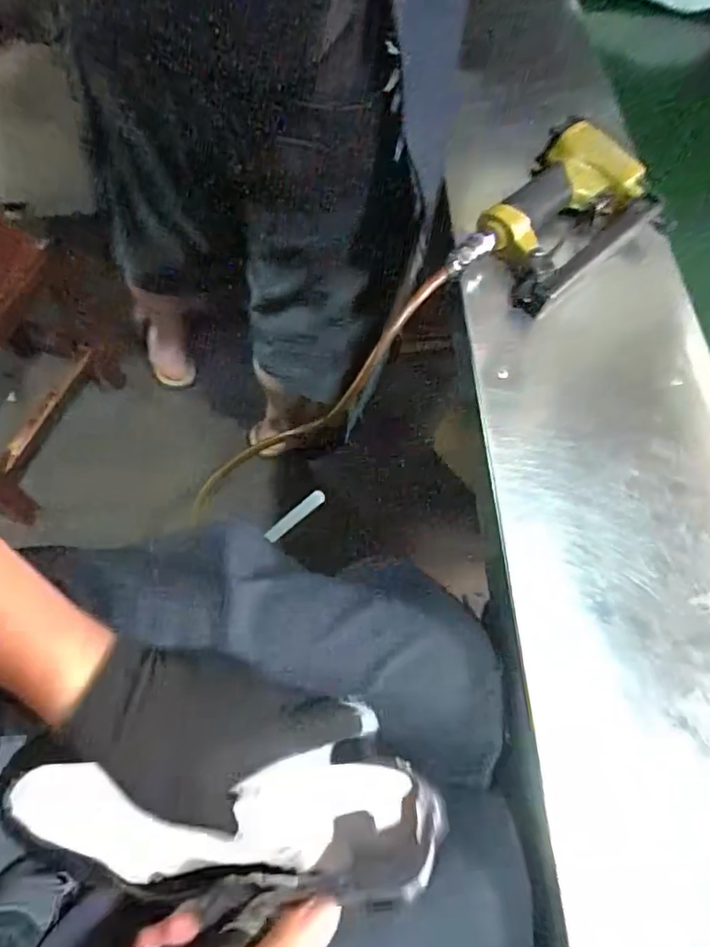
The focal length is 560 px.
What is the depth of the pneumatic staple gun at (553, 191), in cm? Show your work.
Opposite edges: (468, 250), (606, 131)
True span ≈ 16.6 cm
Apparent span = √((606 - 468)² + (250 - 131)²) = 182 px
Distance = focal length · true span / apparent span = 560 · 16.6 / 182 = 51.1 cm
